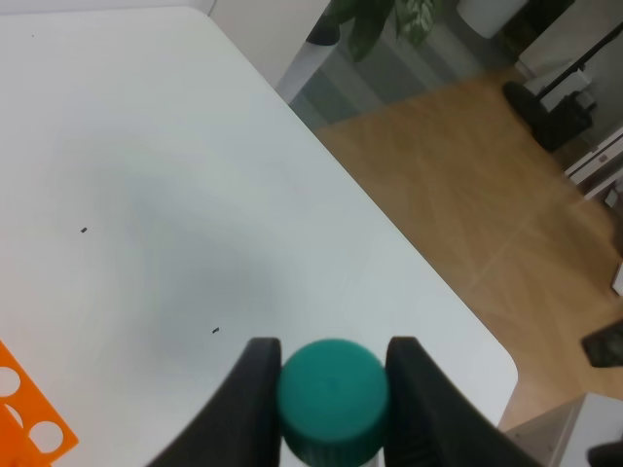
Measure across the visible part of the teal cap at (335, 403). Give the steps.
Physical span ~ 1.9 cm
Edges: (277, 403), (388, 403)
Span in pixels = 388 - 277 = 111 px
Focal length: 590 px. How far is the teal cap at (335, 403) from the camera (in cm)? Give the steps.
Depth = focal length * physical span / span in pixels = 590 * 1.9 / 111 = 10.1 cm
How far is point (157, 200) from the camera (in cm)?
49.0
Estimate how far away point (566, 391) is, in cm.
227.6
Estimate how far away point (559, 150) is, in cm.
387.3
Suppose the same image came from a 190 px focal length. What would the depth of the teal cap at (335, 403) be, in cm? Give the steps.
Depth = focal length * physical span / span in pixels = 190 * 1.9 / 111 = 3.3 cm
